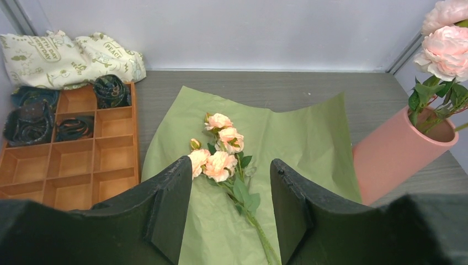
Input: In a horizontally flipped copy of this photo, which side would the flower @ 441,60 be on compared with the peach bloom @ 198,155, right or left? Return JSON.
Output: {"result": "left"}
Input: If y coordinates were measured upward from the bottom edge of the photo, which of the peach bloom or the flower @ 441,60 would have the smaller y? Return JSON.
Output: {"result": "the peach bloom"}
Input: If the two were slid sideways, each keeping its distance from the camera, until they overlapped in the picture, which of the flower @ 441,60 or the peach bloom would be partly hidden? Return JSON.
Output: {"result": "the peach bloom"}
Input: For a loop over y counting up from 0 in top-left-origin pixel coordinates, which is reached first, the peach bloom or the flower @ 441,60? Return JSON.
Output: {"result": "the flower"}
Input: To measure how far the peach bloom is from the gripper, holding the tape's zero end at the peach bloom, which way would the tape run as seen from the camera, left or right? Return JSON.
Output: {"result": "right"}
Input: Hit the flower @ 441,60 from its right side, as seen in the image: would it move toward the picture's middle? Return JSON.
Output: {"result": "yes"}
